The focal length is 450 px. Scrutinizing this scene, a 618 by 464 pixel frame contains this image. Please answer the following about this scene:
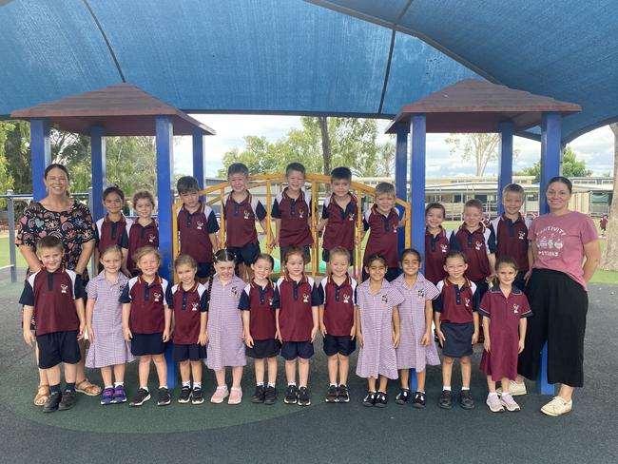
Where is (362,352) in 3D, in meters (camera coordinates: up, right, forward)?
(-0.94, 0.42, 3.49)

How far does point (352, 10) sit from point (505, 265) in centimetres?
281

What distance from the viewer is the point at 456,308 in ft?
11.5

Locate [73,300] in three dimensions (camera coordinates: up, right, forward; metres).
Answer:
(-0.54, -1.83, 3.47)

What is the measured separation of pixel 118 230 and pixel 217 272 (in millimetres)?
1019

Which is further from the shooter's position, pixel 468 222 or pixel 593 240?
pixel 468 222

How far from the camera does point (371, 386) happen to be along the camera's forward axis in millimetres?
3564

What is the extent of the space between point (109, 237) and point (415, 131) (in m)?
2.79

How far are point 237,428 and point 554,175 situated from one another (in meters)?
3.21

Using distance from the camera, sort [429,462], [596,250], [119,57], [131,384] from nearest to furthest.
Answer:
[429,462]
[596,250]
[131,384]
[119,57]

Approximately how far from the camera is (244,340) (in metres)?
3.54

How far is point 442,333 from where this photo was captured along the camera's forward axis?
354 centimetres

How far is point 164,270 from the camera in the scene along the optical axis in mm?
3859

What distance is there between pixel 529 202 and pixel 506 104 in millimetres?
29724

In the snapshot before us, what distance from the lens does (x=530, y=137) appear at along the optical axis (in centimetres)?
570

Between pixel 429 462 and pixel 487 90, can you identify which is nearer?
pixel 429 462

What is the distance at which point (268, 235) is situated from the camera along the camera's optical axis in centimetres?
411

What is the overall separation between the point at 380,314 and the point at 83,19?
13.6 ft

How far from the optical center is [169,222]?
12.7 ft

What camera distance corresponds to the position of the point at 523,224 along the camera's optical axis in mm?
3951

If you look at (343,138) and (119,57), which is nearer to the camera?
(119,57)

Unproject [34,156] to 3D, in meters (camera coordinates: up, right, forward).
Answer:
(0.65, -2.35, 3.83)

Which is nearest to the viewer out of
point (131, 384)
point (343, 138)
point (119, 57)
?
point (131, 384)
